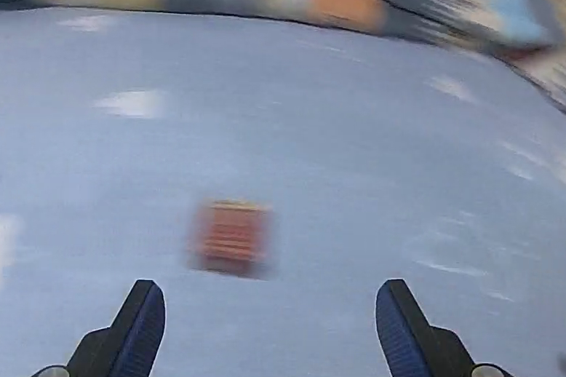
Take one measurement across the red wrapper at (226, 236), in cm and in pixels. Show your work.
Actual size ≈ 6.3 cm
Opposite edges: (193, 232), (267, 243)
Size in the image = √((267 - 193)² + (243 - 232)²) = 75 px
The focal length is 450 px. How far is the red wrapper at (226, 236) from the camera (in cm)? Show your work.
Depth = focal length × actual size / size in the image = 450 × 6.3 / 75 = 37.8 cm
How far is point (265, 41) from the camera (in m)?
0.805
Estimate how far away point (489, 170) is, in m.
0.586
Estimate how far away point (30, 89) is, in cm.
54.6
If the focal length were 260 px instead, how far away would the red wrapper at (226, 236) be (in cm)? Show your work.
Depth = focal length × actual size / size in the image = 260 × 6.3 / 75 = 21.8 cm
